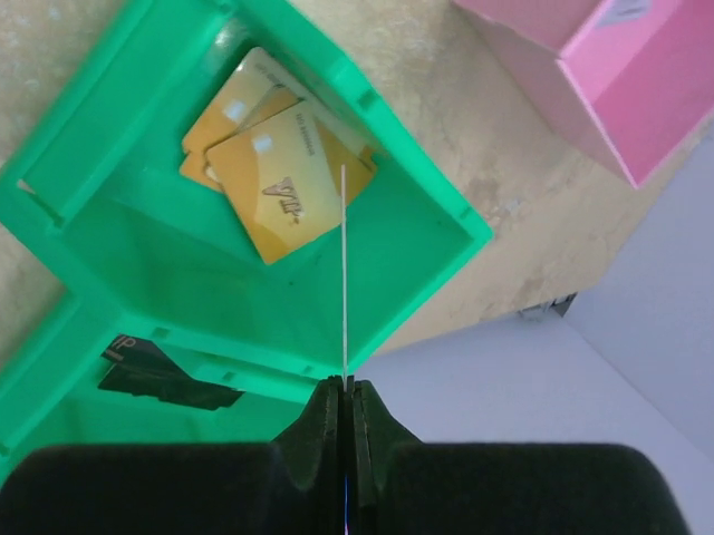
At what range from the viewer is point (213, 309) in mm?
213

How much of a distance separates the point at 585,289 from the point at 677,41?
1.148ft

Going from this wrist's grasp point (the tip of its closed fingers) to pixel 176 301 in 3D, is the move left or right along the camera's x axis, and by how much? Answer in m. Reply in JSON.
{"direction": "left", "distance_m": 0.069}

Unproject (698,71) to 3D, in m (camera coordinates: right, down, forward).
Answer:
(0.221, -0.126, 0.312)

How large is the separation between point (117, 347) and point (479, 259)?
29.4 centimetres

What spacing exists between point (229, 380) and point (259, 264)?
0.282 ft

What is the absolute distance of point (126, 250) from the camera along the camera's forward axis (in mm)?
195

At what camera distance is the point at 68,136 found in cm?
16.1

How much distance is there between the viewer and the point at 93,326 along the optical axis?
0.211m

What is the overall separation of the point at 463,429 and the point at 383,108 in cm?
38.3

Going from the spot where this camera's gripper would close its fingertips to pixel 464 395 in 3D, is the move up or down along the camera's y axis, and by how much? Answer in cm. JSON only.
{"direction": "down", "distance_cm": 9.6}

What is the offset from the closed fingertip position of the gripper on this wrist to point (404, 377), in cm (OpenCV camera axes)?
(5.3, 7.6, 35.5)

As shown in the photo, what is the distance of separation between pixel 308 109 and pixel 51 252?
0.127m

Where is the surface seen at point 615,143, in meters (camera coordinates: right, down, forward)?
(0.179, -0.086, 0.335)

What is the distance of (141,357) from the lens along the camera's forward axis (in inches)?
11.16

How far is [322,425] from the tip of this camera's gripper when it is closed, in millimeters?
54

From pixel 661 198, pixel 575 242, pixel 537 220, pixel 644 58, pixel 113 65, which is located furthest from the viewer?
pixel 661 198

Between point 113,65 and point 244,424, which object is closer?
point 113,65

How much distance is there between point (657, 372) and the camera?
569 mm

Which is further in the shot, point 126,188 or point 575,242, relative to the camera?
point 575,242

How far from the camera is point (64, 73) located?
18.0cm

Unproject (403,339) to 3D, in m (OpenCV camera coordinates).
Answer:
(0.044, 0.069, 0.461)

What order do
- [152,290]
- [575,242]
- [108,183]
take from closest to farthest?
[152,290]
[108,183]
[575,242]

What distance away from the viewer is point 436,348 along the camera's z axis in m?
0.545

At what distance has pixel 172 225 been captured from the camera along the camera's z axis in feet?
0.795

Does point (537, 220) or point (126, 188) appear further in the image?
point (537, 220)

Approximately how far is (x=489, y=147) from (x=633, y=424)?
15.76 inches
